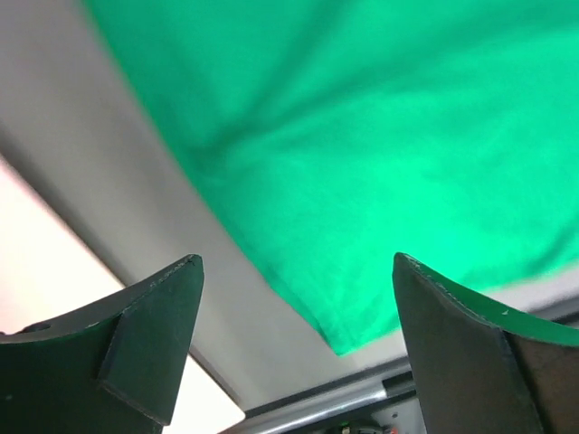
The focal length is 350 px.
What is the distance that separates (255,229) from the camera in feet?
0.81

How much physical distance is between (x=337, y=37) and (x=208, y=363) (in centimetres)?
27.3

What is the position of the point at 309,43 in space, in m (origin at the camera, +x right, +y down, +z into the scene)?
(0.009, -0.094, 0.191)

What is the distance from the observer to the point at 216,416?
12.65 inches

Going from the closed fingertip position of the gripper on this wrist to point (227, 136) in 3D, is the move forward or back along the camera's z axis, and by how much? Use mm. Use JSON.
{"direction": "forward", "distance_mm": 63}

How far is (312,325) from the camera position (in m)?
0.29

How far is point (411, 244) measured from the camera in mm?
260

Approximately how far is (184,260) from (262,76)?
0.12 metres

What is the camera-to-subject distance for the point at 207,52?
0.19 meters

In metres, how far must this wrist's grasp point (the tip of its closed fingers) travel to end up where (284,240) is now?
0.10

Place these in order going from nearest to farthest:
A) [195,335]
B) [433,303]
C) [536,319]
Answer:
[536,319]
[433,303]
[195,335]

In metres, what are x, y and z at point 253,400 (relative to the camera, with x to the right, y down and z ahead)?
(-0.039, 0.175, 0.337)

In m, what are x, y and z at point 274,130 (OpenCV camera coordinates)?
(-0.012, -0.052, 0.213)

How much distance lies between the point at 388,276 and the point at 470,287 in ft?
0.23

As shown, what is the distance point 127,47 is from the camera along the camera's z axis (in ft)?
0.61

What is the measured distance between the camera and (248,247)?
0.827 ft

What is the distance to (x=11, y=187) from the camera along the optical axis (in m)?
0.20

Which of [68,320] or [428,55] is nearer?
[68,320]

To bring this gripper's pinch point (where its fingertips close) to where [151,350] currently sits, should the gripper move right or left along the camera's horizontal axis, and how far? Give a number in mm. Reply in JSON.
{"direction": "left", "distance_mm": 41}

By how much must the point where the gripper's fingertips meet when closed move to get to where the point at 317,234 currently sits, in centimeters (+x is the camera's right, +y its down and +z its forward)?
(1.5, -0.7, 10.2)

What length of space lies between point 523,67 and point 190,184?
8.40 inches

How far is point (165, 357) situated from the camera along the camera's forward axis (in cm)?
10.9

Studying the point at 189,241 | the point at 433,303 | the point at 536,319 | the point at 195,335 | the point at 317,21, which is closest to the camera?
the point at 536,319

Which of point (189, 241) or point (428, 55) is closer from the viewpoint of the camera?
point (428, 55)

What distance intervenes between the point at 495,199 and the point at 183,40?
0.735ft

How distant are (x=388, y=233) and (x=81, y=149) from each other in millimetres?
208

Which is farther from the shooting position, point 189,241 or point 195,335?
point 195,335
